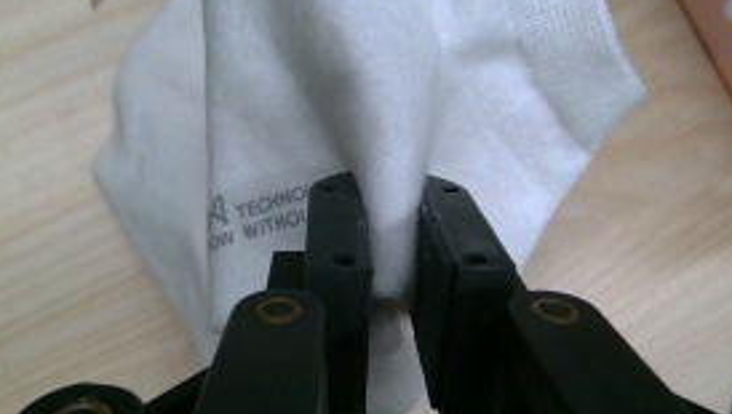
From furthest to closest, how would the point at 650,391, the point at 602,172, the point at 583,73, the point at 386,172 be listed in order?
the point at 602,172
the point at 583,73
the point at 386,172
the point at 650,391

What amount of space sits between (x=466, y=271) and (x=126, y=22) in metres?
0.159

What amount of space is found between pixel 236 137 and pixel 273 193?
0.015 meters

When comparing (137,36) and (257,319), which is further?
(137,36)

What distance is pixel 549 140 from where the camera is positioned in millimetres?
141

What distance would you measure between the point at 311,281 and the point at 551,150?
0.271 feet

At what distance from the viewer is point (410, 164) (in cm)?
10.7

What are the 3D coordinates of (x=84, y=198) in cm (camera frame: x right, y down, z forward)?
(-9.1, -0.3, 18.3)

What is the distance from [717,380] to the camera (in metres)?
0.201

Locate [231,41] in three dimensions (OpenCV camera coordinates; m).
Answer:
(-0.029, -0.035, 0.123)

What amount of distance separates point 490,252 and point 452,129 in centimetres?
5.4

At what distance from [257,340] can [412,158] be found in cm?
5.1

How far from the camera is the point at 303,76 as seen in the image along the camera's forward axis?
119 millimetres

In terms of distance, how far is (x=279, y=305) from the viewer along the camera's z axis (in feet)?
0.253

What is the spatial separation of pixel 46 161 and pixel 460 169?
0.436 feet

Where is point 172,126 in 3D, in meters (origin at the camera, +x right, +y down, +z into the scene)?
(-0.062, -0.025, 0.184)

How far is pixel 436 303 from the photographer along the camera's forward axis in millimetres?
88

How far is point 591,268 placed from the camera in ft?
0.655

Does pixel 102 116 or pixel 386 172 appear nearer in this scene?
pixel 386 172

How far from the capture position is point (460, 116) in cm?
13.5

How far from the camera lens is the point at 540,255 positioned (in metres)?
0.197

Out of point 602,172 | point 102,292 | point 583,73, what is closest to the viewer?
point 583,73

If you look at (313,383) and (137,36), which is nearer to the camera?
(313,383)
